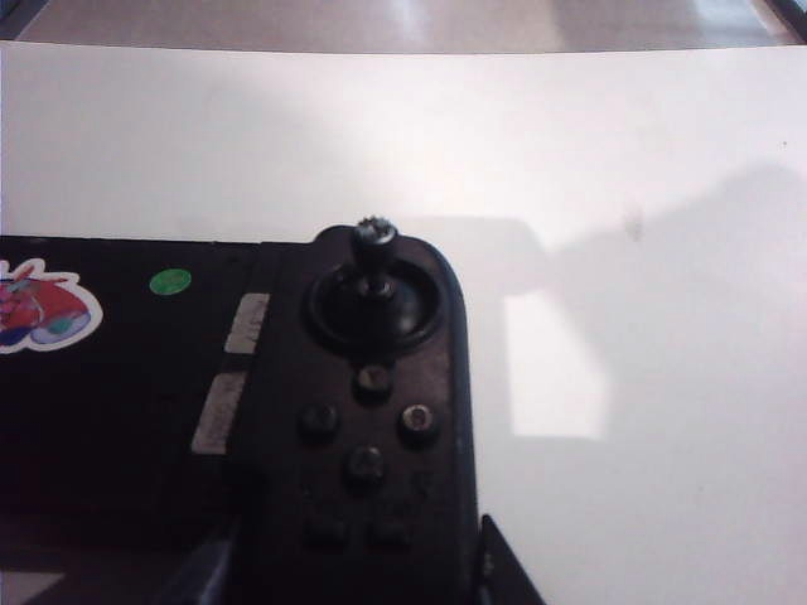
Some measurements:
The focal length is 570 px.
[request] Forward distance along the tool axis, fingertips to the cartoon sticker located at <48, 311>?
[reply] 5.5 cm
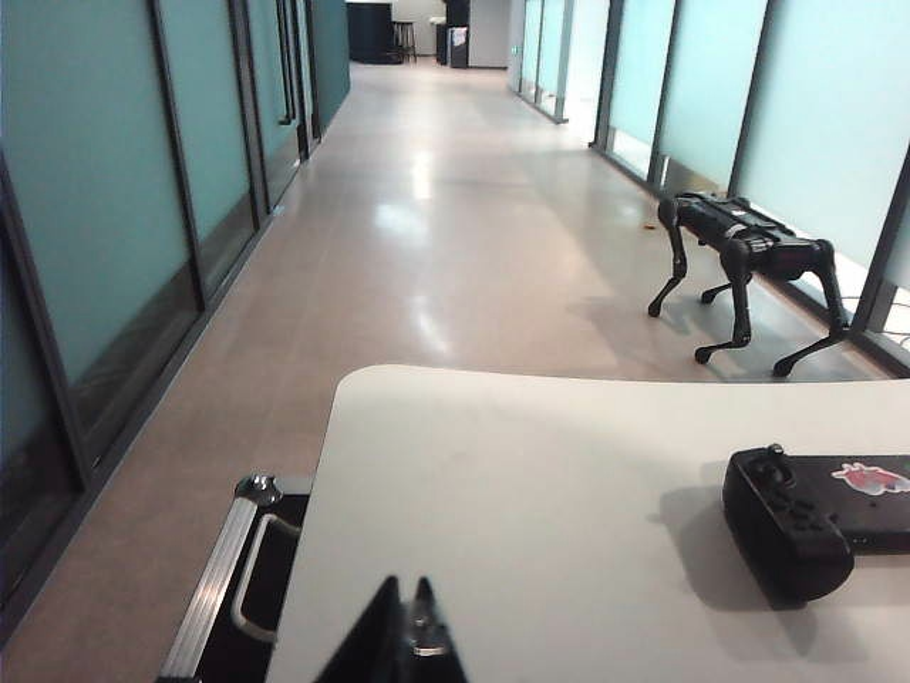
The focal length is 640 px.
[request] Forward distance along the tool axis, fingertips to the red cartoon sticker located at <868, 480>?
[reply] 27.4 cm
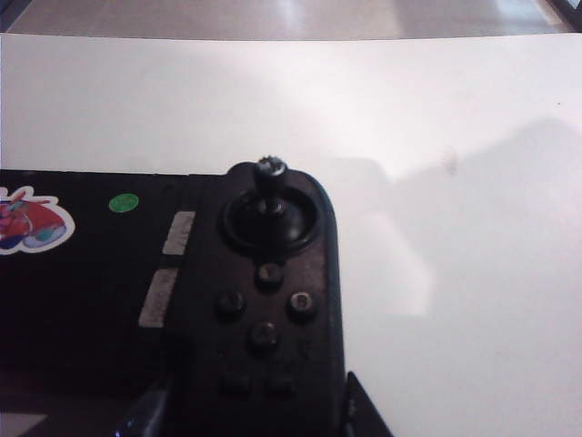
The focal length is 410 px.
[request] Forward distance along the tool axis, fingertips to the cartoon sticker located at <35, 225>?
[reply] 5.5 cm
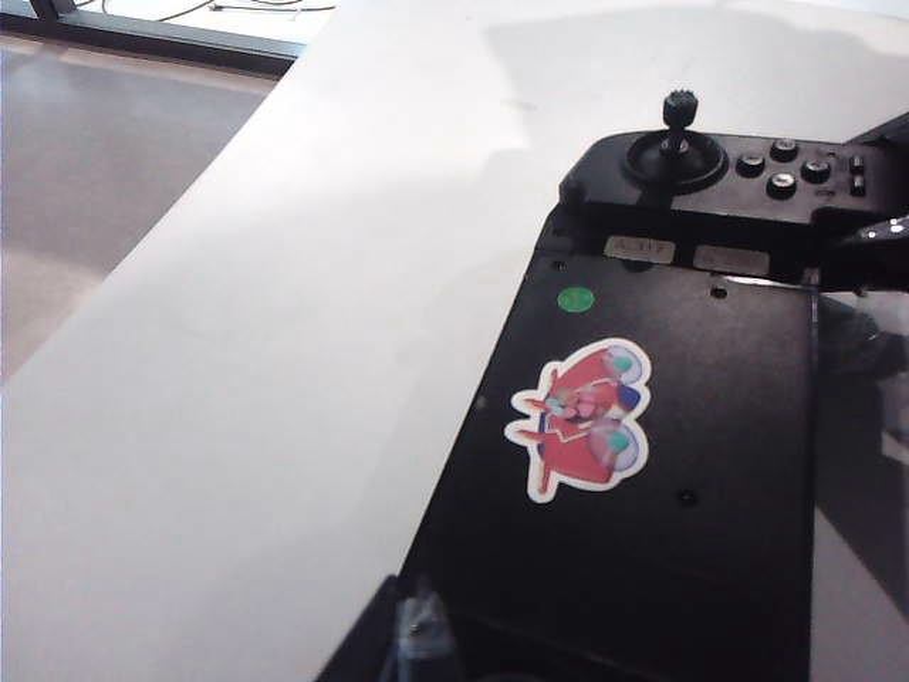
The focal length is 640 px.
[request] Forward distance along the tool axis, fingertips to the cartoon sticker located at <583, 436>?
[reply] 5.9 cm
